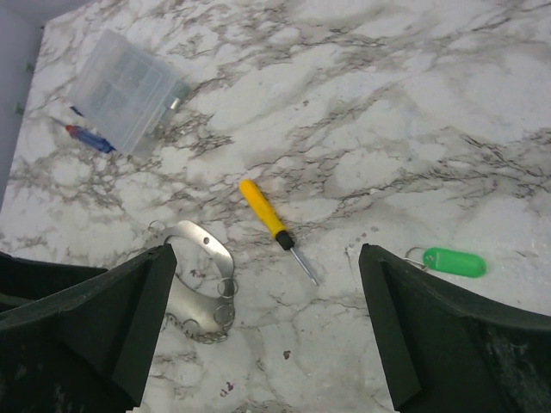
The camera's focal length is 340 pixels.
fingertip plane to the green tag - 6.5 cm
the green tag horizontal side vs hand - right
